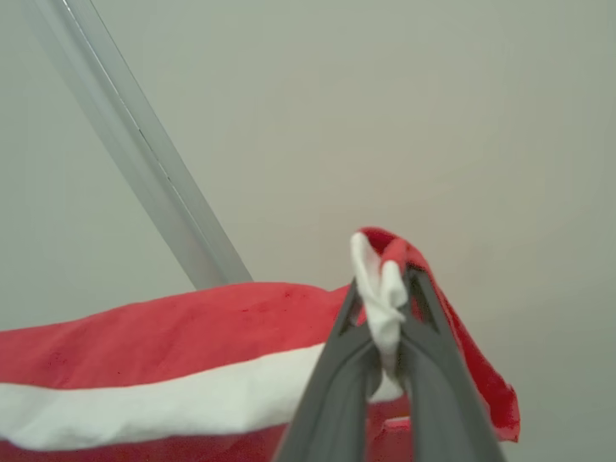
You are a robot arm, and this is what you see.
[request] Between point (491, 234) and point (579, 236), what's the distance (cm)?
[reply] 8.8 cm
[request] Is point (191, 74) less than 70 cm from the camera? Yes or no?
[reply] yes
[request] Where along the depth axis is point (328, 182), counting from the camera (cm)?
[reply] 45.6 cm
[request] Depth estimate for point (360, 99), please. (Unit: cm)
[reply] 41.8 cm
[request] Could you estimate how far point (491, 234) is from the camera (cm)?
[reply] 41.7 cm
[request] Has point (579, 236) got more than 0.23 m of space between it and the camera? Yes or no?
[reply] yes
